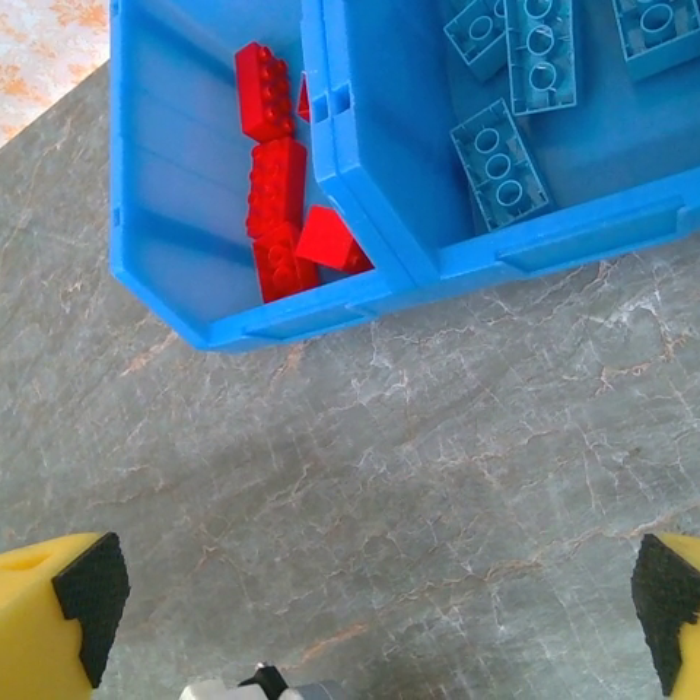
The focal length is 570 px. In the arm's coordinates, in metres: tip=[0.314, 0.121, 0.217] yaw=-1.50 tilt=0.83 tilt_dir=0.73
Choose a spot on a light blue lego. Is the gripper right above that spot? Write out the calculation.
Light blue lego: at (659, 29)
Spot straight below the gripper: (625, 484)
Gap right in the picture ≈ 0.035 m
Gap up in the picture ≈ 0.198 m
Picture right, in the arm's axes = (cos(yaw), sin(yaw)) = (cos(-1.50), sin(-1.50)) = (0.071, -0.997)
Picture up, in the arm's axes = (-sin(yaw), cos(yaw)) = (0.997, 0.071)
Move = gap right × picture right + gap up × picture up = 0.035 × (0.071, -0.997) + 0.198 × (0.997, 0.071) = (0.200, -0.021) m
Target = tip + move = (0.314, 0.121) + (0.200, -0.021) = (0.514, 0.100) m
Distance to move = √(0.200² + (-0.021)²) = 0.201 m
Lined up (within 0.02 m)? 0.201 ≥ 0.02, so no
